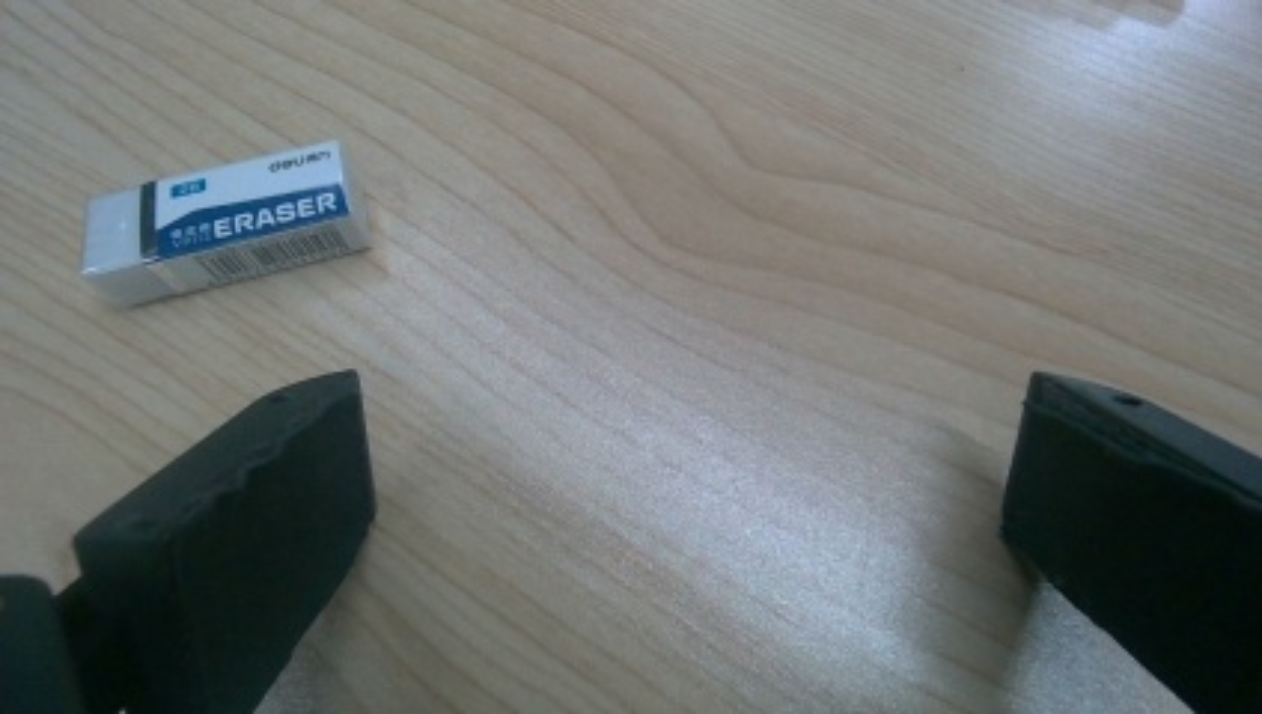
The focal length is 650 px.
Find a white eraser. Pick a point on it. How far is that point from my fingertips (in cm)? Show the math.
Where the fingertips would meet: pixel (681, 394), depth ≈ 11.2 cm
White eraser: pixel (215, 227), depth ≈ 10.7 cm
Ahead = object depth − fingertip depth = 10.7 − 11.2 = -0.5 cm
Right of the fingertips ≈ -7.8 cm
Down from the fingertips ≈ -2.8 cm
Total distance = √(ahead² + right² + down²) = √((-0.5)² + (-7.8)² + (-2.8)²) = 8.3 cm
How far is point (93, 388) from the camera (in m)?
0.105
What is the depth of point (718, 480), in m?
0.100
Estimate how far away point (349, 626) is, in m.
0.090
